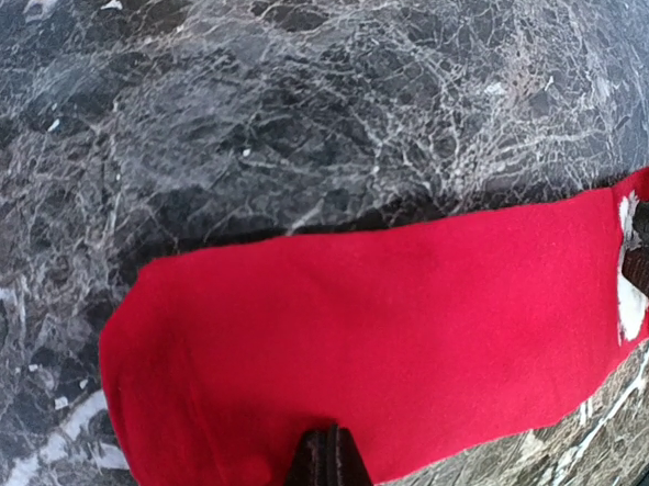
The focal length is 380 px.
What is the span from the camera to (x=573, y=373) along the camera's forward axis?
112mm

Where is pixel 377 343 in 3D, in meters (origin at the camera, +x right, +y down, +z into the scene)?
(0.014, 0.026, 0.095)

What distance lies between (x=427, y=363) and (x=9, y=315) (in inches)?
4.48

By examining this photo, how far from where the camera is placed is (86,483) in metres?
0.079

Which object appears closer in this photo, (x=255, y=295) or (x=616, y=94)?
(x=255, y=295)

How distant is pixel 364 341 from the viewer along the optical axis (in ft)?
0.307

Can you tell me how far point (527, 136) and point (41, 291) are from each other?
0.149m

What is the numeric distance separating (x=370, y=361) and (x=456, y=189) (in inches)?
2.09

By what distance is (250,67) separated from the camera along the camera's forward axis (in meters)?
0.086

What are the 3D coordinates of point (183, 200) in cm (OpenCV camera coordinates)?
(-3.3, -1.0, 8.4)

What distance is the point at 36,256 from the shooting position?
0.074 metres

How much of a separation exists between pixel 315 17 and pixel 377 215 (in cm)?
5.7

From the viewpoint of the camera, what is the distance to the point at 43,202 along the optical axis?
74 millimetres

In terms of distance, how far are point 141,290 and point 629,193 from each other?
0.571ft

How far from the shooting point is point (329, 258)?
91 millimetres

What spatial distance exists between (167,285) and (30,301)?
0.039 meters

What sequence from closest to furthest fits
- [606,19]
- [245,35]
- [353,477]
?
[353,477]
[245,35]
[606,19]

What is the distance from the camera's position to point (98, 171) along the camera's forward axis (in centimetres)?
7.8

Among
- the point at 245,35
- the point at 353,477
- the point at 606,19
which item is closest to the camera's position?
the point at 353,477

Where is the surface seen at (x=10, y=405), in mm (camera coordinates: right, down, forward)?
(-87, 45, 72)

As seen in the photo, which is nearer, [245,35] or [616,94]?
[245,35]

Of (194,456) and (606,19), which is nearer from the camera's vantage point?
(194,456)

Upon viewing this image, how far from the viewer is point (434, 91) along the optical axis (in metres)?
0.099
